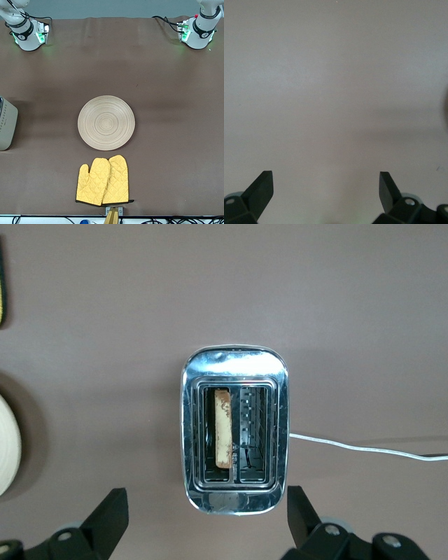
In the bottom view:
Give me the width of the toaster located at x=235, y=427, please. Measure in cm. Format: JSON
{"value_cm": 15.4}
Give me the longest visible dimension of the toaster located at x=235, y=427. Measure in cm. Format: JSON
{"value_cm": 24.5}
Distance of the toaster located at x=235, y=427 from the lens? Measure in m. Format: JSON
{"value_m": 0.386}
